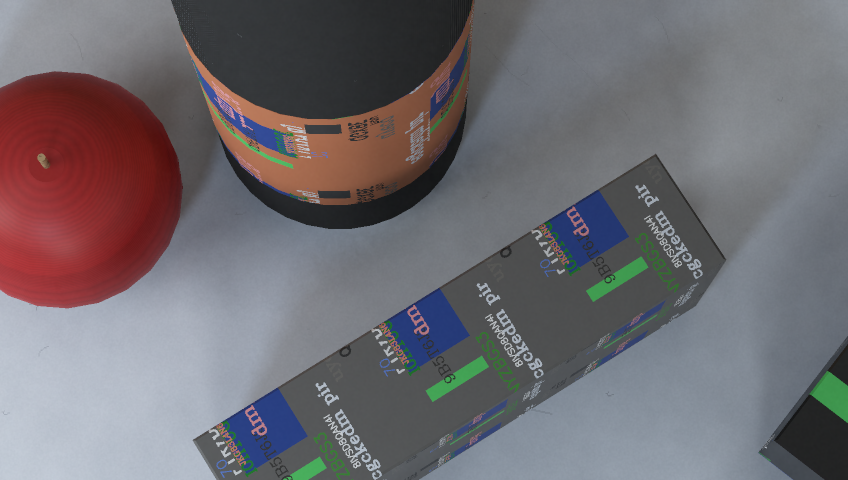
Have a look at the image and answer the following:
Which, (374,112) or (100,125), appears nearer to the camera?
(374,112)

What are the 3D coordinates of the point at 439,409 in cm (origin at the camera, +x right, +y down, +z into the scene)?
(0.5, 5.2, 72.3)

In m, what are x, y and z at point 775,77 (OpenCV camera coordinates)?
(0.124, -0.057, 0.833)

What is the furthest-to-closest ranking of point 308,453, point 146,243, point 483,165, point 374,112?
1. point 483,165
2. point 146,243
3. point 308,453
4. point 374,112

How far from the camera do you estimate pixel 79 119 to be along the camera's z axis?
2.487 feet

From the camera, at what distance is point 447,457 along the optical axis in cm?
79.1

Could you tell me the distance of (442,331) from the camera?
728 mm

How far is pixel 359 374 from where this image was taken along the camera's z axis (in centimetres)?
72.5

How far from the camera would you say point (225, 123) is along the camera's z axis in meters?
0.73

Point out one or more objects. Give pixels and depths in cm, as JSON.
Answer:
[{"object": "box", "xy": [482, 343], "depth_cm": 72.7}]

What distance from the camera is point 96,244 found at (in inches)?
29.79

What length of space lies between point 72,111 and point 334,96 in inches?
5.66

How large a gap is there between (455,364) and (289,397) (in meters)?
0.05

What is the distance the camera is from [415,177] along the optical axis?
2.565 ft

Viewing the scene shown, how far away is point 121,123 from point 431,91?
0.408 ft

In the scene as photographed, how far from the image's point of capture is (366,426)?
722mm

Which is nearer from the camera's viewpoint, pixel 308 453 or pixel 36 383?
pixel 308 453

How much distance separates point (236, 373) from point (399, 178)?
0.319ft
